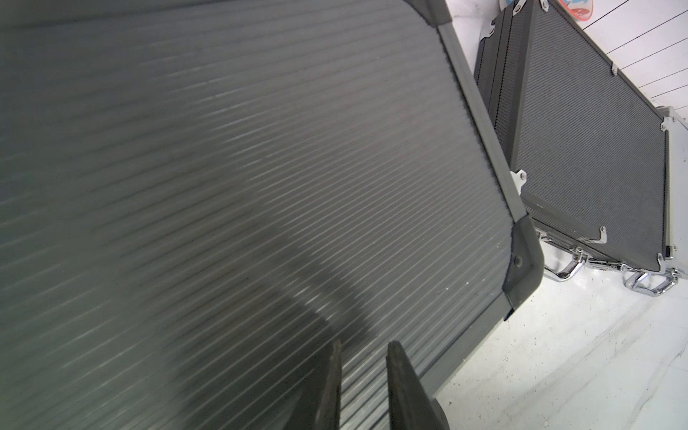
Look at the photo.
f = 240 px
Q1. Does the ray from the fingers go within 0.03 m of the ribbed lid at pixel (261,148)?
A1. Nope.

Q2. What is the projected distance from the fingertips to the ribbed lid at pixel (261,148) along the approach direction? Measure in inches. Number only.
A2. 1.3

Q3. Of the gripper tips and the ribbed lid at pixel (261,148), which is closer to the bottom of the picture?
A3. The gripper tips.

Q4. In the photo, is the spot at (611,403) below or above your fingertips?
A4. Below.

